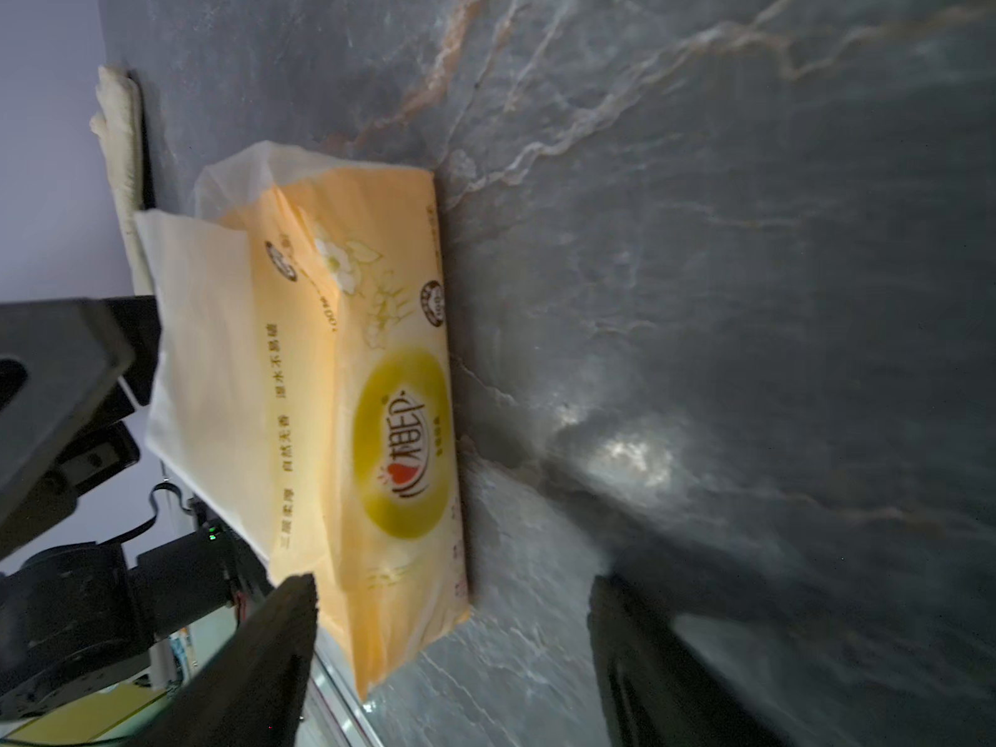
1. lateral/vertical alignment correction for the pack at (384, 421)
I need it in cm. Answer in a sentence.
Shift it 1.7 cm left and 3.0 cm up.
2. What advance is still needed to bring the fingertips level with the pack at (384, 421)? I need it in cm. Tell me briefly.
Roughly 2.4 cm.
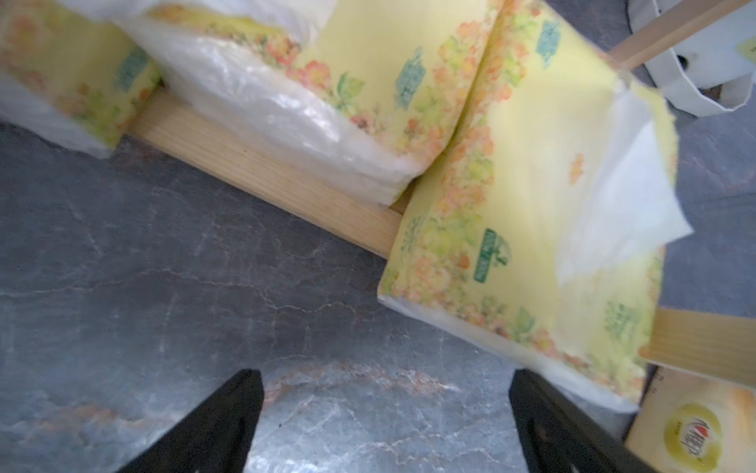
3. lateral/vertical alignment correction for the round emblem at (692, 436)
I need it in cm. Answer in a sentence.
Shift it 19.6 cm right and 9.4 cm down.
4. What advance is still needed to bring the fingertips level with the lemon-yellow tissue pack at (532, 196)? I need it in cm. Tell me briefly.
Roughly 2.3 cm.
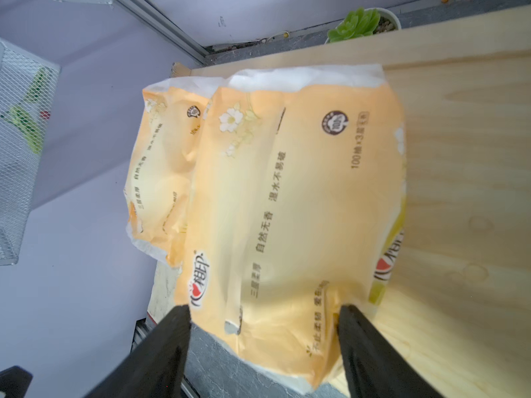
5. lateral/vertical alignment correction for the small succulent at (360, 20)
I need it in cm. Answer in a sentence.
Shift it 10.7 cm right and 13.8 cm up.
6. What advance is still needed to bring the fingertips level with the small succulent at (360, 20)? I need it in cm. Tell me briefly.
Roughly 24.2 cm.
